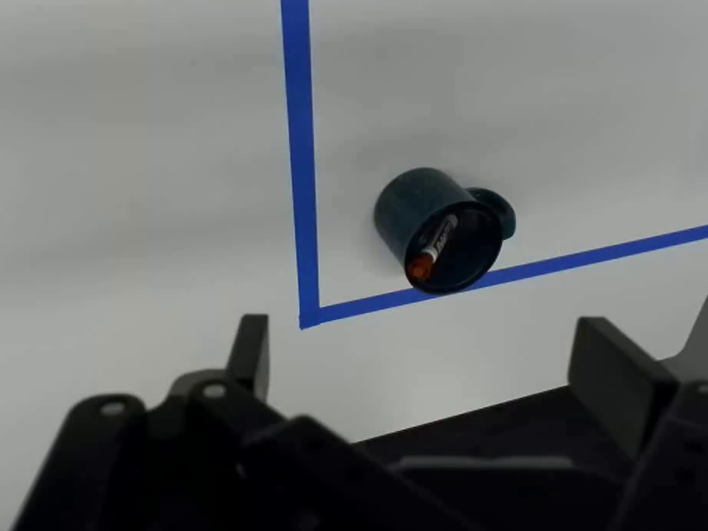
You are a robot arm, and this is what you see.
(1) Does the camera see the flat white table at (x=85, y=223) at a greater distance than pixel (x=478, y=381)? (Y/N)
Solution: N
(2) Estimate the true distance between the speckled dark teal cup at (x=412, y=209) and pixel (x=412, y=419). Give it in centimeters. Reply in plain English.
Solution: About 39.8 centimetres, straight-line.
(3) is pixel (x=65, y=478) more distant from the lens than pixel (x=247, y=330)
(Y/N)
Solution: N
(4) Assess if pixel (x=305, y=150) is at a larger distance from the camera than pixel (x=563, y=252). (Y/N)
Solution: N
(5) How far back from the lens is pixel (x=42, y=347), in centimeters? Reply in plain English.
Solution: It's roughly 55.5 centimetres from the lens.
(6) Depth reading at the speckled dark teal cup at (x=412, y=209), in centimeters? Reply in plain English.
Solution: 53.7 centimetres or so.
